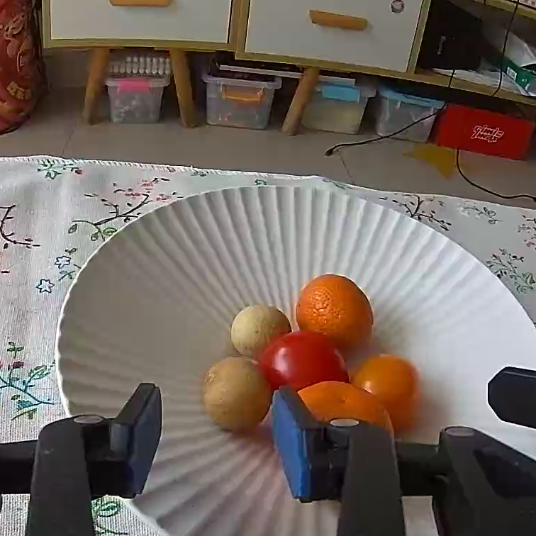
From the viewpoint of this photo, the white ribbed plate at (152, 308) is 226 mm away.
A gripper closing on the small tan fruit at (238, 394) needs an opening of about 25 mm.
